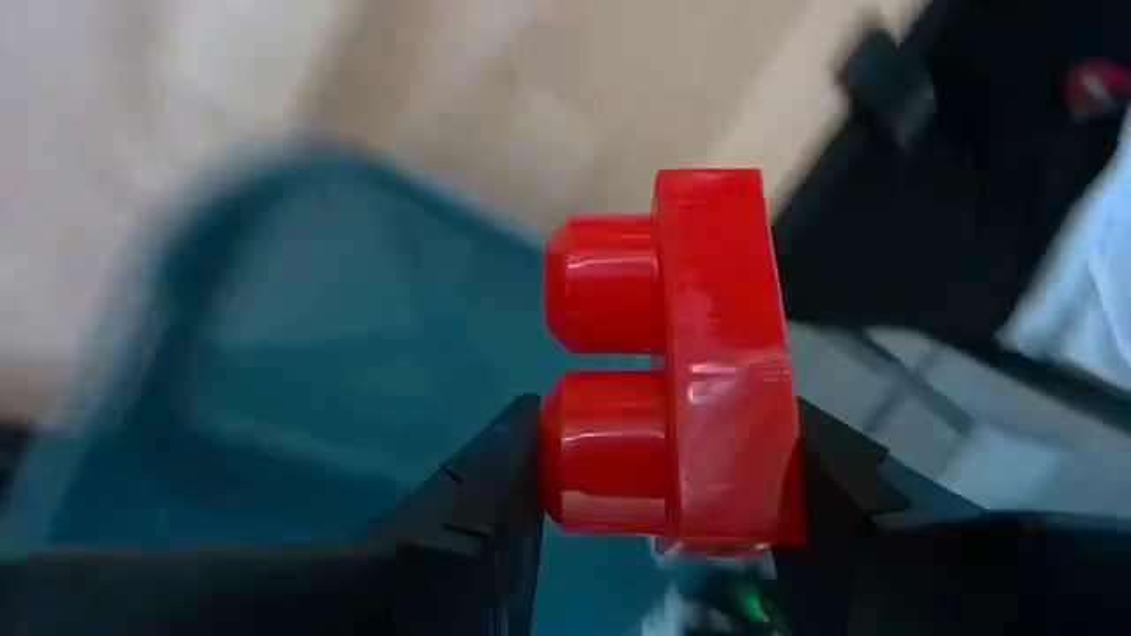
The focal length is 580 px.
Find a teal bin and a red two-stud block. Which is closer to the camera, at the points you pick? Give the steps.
Teal bin: pixel (331, 325), depth ≈ 21.4 cm
Red two-stud block: pixel (668, 440), depth ≈ 8.0 cm
Comparison: 8.0 < 21.4
Answer: red two-stud block
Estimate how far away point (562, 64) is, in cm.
20.1
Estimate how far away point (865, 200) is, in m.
0.28
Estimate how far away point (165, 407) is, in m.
0.20
